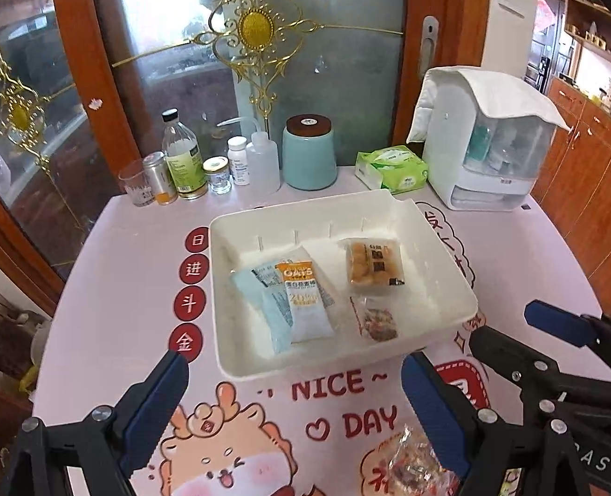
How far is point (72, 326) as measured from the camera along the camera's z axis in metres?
0.377

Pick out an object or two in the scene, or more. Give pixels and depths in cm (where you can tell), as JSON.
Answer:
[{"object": "clear-wrapped dark cookie", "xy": [377, 320]}, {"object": "teal jar", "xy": [309, 152], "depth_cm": 52.4}, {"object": "pastry pack", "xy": [374, 264], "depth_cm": 40.5}, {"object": "bench mat", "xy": [106, 264], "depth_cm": 47.1}, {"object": "pale blue packet", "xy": [254, 287], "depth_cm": 39.0}, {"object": "orange-topped oat bar", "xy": [306, 301], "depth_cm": 35.9}]

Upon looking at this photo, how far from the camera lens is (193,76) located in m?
0.479

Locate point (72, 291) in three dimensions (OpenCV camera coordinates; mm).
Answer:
(-463, 74, 427)

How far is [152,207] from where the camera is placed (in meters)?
0.580

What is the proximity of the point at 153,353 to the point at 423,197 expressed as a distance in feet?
1.944

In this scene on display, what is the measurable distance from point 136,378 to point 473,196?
698 mm

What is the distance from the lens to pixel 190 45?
426 millimetres

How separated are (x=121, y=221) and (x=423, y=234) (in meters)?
0.614

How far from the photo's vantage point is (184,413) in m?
0.301

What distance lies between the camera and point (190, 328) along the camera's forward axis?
0.386 metres

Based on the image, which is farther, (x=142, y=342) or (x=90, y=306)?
(x=90, y=306)

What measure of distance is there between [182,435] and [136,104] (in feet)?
2.078

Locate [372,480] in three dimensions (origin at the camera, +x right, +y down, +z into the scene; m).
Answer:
(0.084, 0.270, 0.248)

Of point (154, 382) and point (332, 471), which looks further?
point (332, 471)

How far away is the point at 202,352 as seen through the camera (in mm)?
362

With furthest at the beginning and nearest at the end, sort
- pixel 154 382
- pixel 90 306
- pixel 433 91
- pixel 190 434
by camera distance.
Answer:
pixel 433 91 > pixel 90 306 > pixel 190 434 > pixel 154 382

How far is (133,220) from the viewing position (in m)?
0.554
